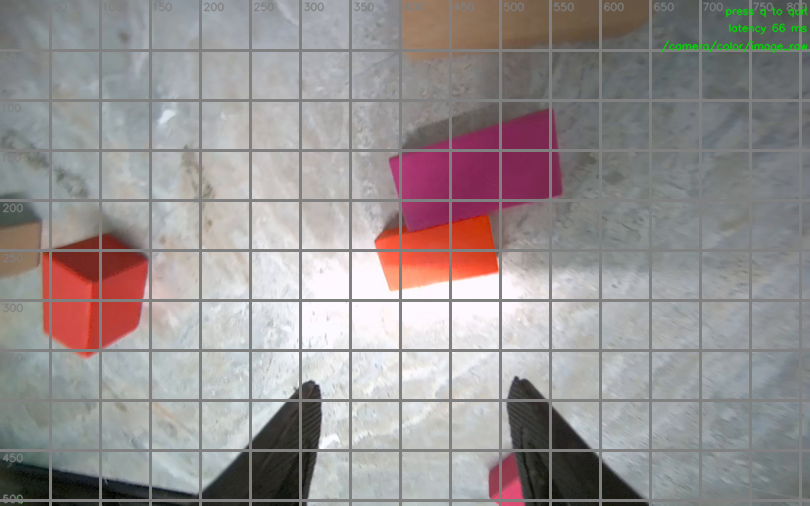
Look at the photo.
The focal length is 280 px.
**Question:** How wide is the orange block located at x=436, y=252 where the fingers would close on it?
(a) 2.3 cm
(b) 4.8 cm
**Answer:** (a)

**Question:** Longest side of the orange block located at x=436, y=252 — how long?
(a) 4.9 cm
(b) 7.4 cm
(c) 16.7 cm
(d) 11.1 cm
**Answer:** (a)

